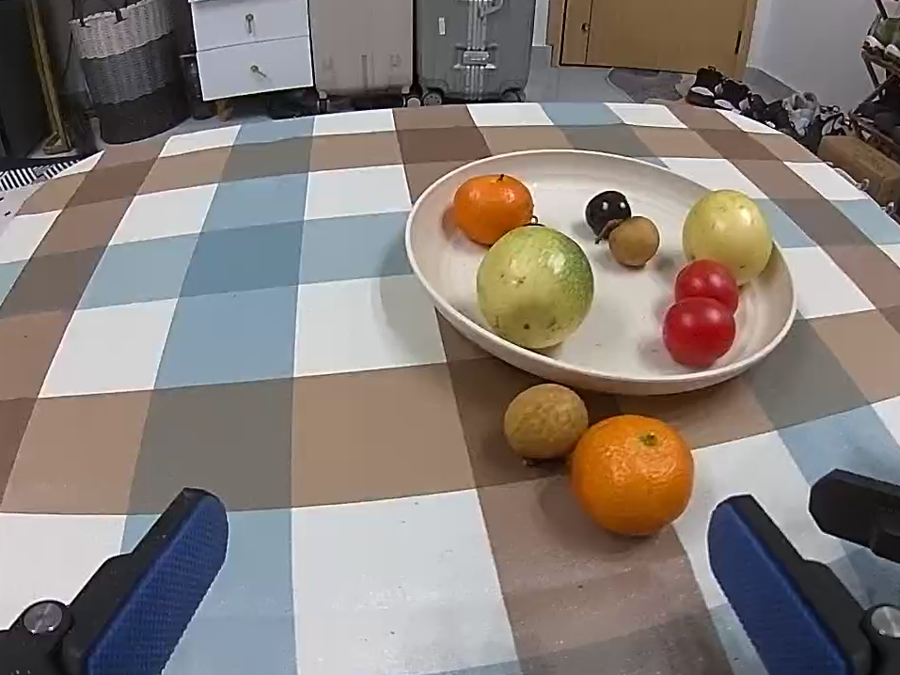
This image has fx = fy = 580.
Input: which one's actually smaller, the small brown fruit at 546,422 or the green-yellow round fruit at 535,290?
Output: the small brown fruit
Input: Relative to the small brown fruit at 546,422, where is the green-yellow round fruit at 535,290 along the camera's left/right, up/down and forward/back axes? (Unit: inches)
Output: left: 0.1 inches, up: 2.1 inches, forward: 1.1 inches
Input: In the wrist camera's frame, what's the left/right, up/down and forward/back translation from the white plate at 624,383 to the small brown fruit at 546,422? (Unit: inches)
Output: left: 1.4 inches, down: 0.6 inches, back: 0.5 inches
